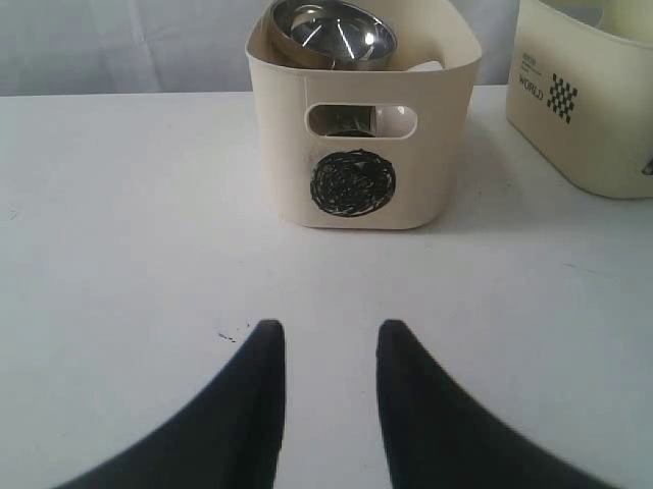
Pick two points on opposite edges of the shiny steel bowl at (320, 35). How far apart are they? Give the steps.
Real size ≈ 12.1 cm
Edge pixels: (269, 32), (395, 37)
Size in the image = √((395 − 269)² + (37 − 32)²) = 126 px
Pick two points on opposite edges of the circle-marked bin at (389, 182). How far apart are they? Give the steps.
Real size ≈ 15.5 cm
Edge pixels: (257, 114), (465, 114)
Size in the image = 465 − 257 = 208 px
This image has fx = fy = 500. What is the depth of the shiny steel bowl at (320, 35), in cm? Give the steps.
Depth = focal length × real size / size in the image = 500 × 12.1 / 126 = 48.0 cm
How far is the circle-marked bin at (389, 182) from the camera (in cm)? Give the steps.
Depth = focal length × real size / size in the image = 500 × 15.5 / 208 = 37.3 cm
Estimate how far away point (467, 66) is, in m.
0.340
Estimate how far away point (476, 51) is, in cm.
37.4
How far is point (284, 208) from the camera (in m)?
0.426
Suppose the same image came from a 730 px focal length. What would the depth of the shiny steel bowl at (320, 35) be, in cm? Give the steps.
Depth = focal length × real size / size in the image = 730 × 12.1 / 126 = 70.1 cm
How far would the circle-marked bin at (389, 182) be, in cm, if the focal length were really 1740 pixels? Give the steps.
Depth = focal length × real size / size in the image = 1740 × 15.5 / 208 = 129.7 cm
